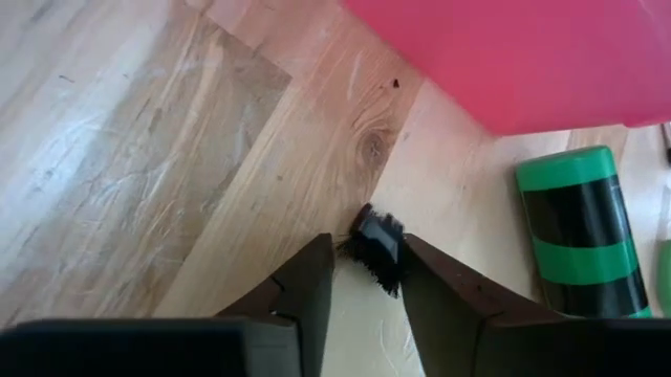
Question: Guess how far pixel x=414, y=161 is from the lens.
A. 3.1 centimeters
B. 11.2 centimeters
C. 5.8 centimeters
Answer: B

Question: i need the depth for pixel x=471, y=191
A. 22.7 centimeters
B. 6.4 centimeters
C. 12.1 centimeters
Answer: C

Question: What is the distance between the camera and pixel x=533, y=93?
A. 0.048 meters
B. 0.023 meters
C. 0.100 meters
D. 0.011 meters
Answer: C

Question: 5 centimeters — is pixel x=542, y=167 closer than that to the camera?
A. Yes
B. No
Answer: B

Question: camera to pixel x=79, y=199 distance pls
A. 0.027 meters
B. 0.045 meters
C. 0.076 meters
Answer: C

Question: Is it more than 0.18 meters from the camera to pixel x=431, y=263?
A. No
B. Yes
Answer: A

